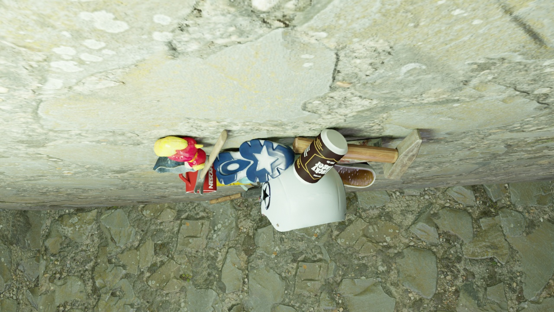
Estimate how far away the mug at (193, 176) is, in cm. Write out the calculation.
Edge pixels: (178, 175), (216, 175)
Actual size across the view ≈ 10.9 cm
Apparent size = 216 - 178 = 38 px
Focal length ≈ 400 px
Depth = focal length * actual size / apparent size = 400 * 10.9 / 38 = 114.7 cm
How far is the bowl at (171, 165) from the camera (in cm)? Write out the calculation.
Edge pixels: (153, 169), (194, 170)
Actual size across the view ≈ 10.6 cm
Apparent size = sqrt((194 - 153)^2 + (170 - 169)^2) = 41 px
Depth = focal length * actual size / apparent size = 400 * 10.6 / 41 = 103.4 cm
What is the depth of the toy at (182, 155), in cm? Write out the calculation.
Edge pixels: (154, 152), (205, 152)
Actual size across the view ≈ 11.5 cm
Apparent size = 205 - 154 = 51 px
Depth = focal length * actual size / apparent size = 400 * 11.5 / 51 = 90.2 cm
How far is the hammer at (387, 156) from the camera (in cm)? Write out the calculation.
Edge pixels: (294, 152), (421, 143)
Actual size across the view ≈ 30.7 cm
Apparent size = sqrt((421 - 294)^2 + (152 - 143)^2) = 127 px
Depth = focal length * actual size / apparent size = 400 * 30.7 / 127 = 96.7 cm
